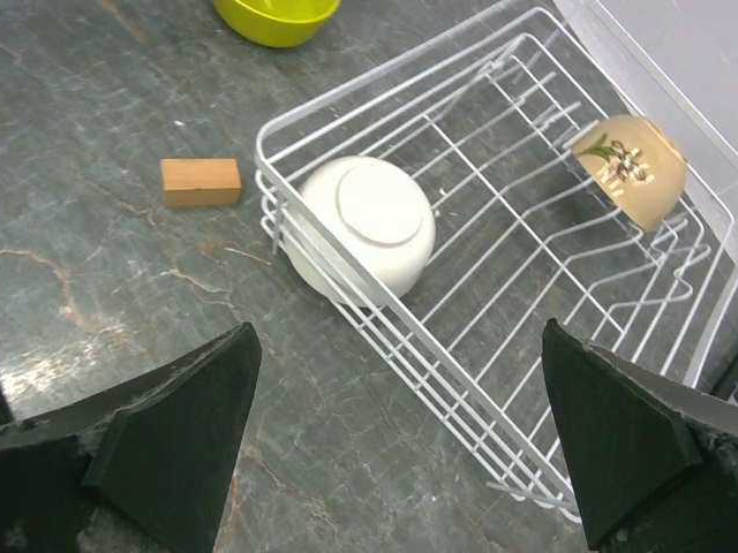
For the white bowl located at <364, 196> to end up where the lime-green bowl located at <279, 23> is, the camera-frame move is 2.9 inches to the left, 5.9 inches up and 2.7 inches forward.
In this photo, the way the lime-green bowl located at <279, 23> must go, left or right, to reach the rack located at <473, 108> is right.
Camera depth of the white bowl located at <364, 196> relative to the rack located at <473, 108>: closer.
